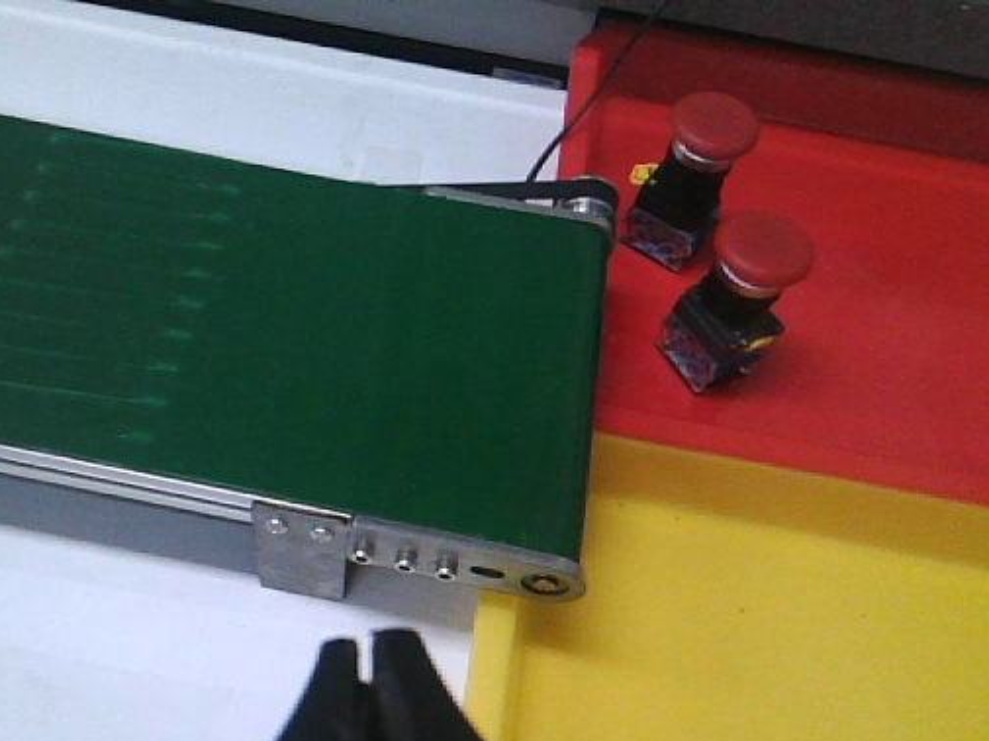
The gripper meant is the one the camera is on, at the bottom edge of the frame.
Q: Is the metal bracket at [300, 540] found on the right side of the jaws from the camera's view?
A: No
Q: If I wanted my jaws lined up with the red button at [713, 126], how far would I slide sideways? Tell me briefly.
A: It's 14.4 centimeters right.
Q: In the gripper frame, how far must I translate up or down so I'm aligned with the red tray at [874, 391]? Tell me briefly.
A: Go 5.9 centimeters down.
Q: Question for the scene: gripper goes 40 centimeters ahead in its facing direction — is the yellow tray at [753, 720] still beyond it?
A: No
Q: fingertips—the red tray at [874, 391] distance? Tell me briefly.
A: About 40.1 centimeters.
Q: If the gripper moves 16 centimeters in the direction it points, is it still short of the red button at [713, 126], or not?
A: Yes
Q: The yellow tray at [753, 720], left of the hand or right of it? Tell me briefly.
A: Hmm, right.
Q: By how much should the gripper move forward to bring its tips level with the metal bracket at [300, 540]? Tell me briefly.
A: Roughly 20.4 centimeters.
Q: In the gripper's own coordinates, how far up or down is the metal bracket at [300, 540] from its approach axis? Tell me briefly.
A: Go 7.6 centimeters down.
